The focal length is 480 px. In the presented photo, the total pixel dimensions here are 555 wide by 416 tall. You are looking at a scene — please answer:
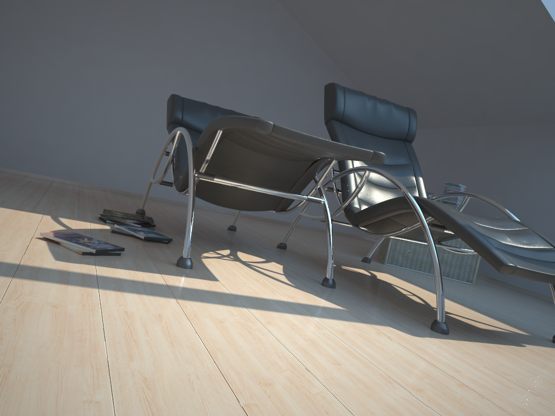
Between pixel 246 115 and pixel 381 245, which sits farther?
pixel 381 245

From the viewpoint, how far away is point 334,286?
2.46m

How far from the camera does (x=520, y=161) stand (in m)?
4.45

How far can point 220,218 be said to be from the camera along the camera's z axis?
497 cm

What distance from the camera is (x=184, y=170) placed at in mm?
2696

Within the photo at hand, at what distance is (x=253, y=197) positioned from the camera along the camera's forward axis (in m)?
2.85

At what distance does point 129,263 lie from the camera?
200 centimetres

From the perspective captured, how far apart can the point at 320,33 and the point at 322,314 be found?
14.5ft

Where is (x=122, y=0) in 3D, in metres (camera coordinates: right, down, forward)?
(-1.59, -2.12, 4.93)

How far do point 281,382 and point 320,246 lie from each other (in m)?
3.25

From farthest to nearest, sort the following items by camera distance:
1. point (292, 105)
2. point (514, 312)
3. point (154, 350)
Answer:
point (292, 105) > point (514, 312) > point (154, 350)

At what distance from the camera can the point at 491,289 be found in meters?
3.94

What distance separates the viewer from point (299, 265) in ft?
9.78

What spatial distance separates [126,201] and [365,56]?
9.79ft

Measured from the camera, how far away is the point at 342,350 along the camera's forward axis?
1476 millimetres

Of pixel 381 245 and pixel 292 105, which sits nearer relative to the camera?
pixel 381 245

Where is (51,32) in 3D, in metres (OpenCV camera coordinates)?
(-2.22, -1.72, 4.72)

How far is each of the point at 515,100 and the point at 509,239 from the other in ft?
8.34

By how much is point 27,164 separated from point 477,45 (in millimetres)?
4330

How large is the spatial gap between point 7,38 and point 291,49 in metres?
2.97

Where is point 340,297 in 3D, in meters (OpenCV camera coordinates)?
(0.30, 0.42, 2.27)

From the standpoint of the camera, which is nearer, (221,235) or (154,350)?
(154,350)

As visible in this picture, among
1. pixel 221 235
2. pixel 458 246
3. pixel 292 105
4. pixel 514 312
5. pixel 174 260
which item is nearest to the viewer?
pixel 174 260
